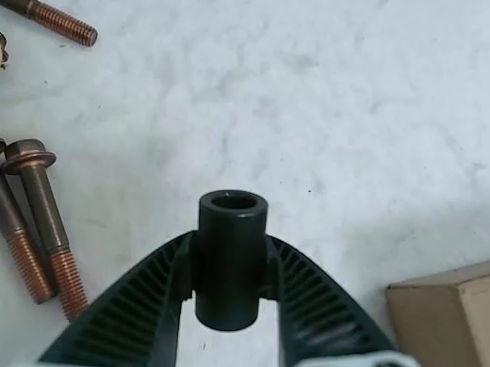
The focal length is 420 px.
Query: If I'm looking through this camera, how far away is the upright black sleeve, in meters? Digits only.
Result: 0.121
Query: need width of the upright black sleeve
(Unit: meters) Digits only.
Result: 0.023
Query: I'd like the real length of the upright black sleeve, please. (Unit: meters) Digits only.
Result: 0.042
